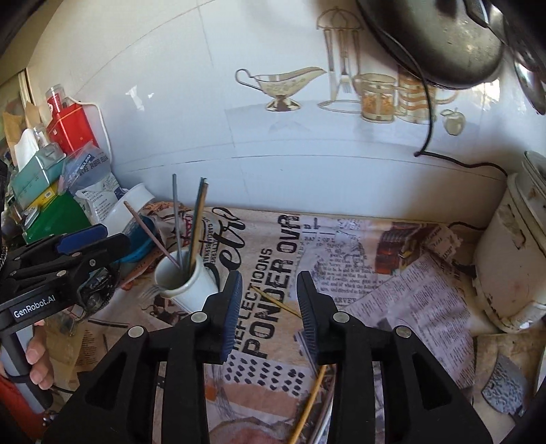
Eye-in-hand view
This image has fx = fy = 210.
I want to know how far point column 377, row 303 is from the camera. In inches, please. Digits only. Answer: 11.9
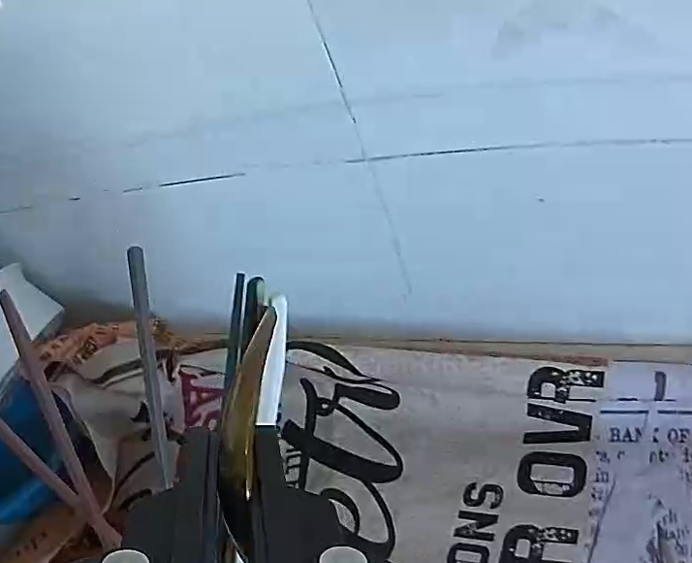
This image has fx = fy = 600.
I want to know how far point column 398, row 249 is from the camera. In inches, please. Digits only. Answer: 13.5
